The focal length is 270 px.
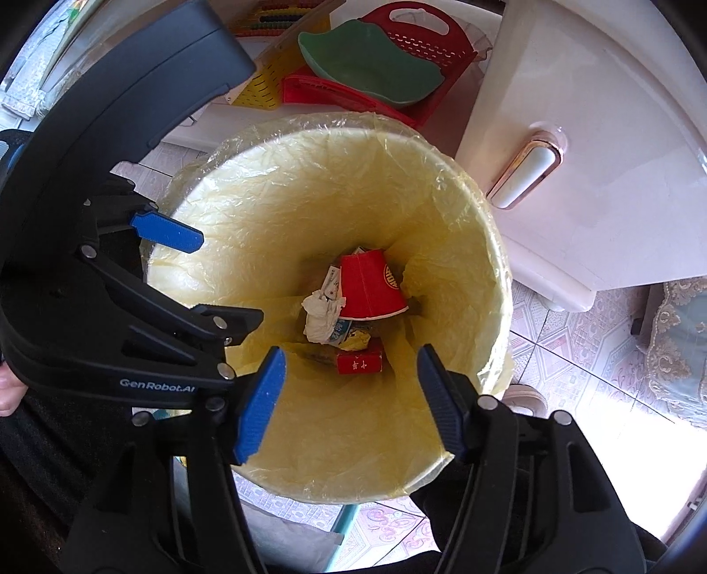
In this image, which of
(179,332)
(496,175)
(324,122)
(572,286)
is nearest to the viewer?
(179,332)

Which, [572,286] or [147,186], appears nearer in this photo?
[572,286]

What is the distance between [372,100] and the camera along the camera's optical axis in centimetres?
23.2

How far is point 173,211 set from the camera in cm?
15.8

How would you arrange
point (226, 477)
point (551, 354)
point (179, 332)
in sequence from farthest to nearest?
point (551, 354), point (179, 332), point (226, 477)

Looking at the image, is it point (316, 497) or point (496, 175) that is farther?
point (496, 175)

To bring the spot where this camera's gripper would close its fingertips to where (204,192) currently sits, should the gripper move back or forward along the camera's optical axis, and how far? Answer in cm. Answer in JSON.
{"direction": "forward", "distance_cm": 3.7}

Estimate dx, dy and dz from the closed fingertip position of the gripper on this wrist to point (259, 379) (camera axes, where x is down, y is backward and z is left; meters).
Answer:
(-0.003, 0.043, 0.034)

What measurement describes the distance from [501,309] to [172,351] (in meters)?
0.122

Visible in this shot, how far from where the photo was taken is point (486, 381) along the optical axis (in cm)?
9.6

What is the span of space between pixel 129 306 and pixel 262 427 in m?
0.062

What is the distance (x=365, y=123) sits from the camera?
0.130m

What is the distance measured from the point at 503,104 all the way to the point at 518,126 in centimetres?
1.8

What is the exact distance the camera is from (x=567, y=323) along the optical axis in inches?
14.36

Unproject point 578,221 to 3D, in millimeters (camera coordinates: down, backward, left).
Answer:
(-54, -174, -197)

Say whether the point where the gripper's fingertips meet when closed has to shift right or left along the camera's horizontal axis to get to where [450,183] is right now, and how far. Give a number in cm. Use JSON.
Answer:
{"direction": "right", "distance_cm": 4.3}

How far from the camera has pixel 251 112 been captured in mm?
343

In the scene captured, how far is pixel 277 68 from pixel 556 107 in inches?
14.12

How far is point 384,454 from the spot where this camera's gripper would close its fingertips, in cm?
6.7

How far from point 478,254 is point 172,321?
0.130 m

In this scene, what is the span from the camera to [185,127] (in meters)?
0.367

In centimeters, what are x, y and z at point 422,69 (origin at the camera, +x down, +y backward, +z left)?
(-30.4, -28.9, -9.8)

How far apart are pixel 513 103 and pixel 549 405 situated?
471 millimetres

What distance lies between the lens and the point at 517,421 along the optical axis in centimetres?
6.2

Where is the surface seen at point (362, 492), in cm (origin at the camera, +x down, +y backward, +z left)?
(11.0, -11.1, -0.4)

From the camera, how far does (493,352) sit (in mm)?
97

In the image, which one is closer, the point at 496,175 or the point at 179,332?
the point at 179,332
